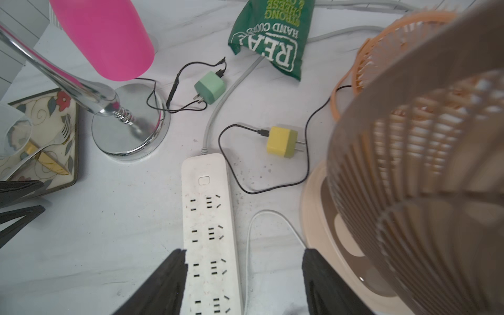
1. the move, not forward, that aims the claw at the power strip at (212, 292)?
Left: 5.0 cm and down: 17.9 cm
2. tcp to the power strip at (212, 292) along the approach axis, how far
7.9 cm
